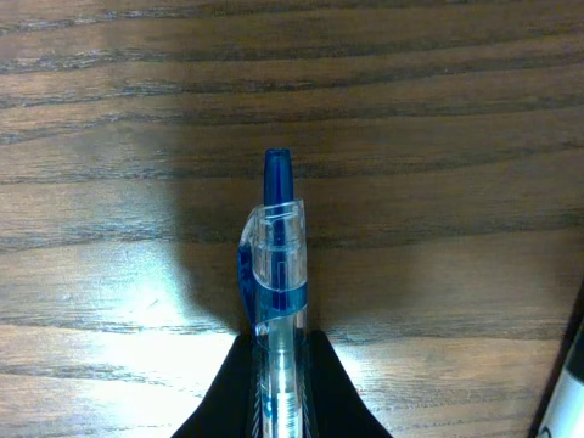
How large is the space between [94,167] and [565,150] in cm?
10.3

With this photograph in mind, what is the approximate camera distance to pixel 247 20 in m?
0.077

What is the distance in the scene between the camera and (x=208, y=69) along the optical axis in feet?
0.263

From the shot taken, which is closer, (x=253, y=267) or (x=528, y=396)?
(x=253, y=267)

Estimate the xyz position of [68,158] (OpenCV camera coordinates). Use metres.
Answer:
(-0.049, -0.013, 0.085)

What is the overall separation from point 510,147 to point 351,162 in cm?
3.5

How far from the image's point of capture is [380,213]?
3.54 inches

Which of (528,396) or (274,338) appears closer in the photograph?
(274,338)

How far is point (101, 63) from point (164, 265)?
46 mm

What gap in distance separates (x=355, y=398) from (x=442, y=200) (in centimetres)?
4.8

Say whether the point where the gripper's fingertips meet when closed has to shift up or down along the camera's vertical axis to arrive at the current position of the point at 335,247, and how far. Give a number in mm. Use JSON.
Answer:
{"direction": "up", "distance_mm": 28}

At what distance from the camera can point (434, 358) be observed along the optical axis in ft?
0.334

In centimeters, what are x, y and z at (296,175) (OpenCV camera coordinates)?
(0.1, -0.9, 8.7)

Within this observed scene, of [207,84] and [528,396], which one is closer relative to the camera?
[207,84]

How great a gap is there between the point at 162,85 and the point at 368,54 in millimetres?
43

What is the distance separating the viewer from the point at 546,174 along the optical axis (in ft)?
0.288

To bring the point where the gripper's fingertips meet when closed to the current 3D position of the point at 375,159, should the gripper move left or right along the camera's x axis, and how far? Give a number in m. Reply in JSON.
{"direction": "right", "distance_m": 0.020}

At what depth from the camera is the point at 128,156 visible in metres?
0.085

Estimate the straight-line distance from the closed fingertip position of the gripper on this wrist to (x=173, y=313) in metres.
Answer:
0.030

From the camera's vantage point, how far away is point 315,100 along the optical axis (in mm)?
82

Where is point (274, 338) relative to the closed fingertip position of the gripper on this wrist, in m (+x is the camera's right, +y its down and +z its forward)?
(-0.002, -0.009, -0.011)

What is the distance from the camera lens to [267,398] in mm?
86

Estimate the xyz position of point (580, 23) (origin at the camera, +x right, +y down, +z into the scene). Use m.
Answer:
(0.058, -0.039, 0.079)

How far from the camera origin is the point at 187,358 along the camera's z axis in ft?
0.330

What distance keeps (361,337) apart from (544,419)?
5.2cm
